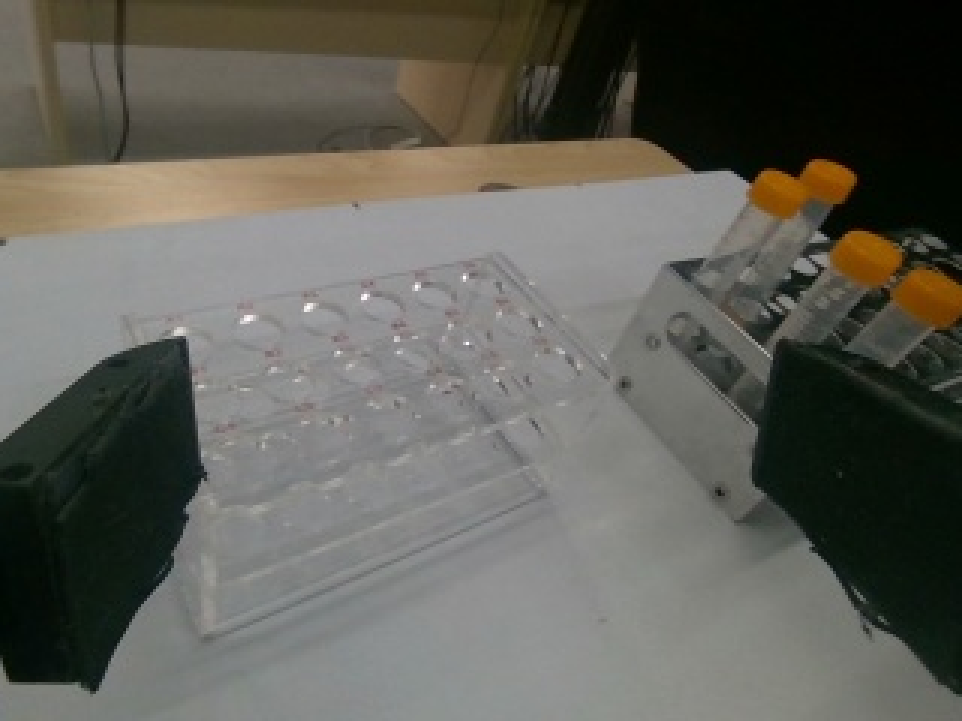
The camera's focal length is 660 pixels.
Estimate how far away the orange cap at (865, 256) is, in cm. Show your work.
True size ≈ 1.8 cm
Edge pixels: (854, 280), (877, 234)
Size in pixels = √((877 − 854)² + (280 − 234)²) = 51 px
Depth = focal length × true size / size in pixels = 660 × 1.8 / 51 = 23.3 cm
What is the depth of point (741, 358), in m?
0.280
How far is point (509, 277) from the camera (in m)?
0.269
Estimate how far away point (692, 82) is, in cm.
132.7
